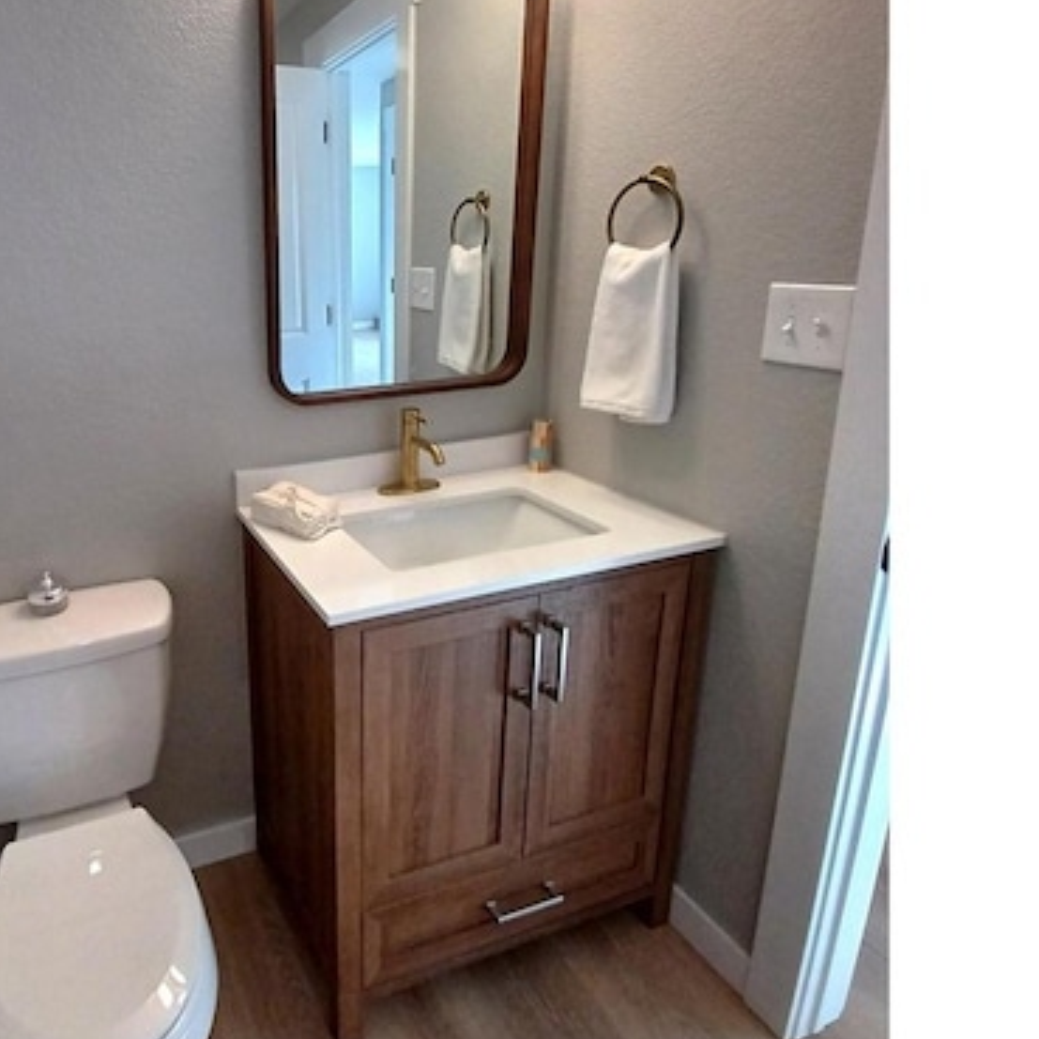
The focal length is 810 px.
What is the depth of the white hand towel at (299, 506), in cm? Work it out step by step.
Edge pixels: (252, 495), (337, 524)
Real size ≈ 17.4 cm
Size in the image = √((337 − 252)² + (524 − 495)²) = 90 px
Depth = focal length × real size / size in the image = 810 × 17.4 / 90 = 156.6 cm
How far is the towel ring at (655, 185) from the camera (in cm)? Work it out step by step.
Edge pixels: (669, 166), (669, 247)
Real size ≈ 15.3 cm
Size in the image = 247 − 166 = 81 px
Depth = focal length × real size / size in the image = 810 × 15.3 / 81 = 153.0 cm
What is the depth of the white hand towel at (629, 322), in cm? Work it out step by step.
Edge pixels: (640, 248), (625, 420)
Real size ≈ 33.5 cm
Size in the image = √((640 − 625)² + (420 − 248)²) = 173 px
Depth = focal length × real size / size in the image = 810 × 33.5 / 173 = 156.8 cm
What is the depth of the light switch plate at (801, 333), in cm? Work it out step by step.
Edge pixels: (763, 328), (848, 328)
Real size ≈ 13.7 cm
Size in the image = 848 − 763 = 85 px
Depth = focal length × real size / size in the image = 810 × 13.7 / 85 = 130.6 cm
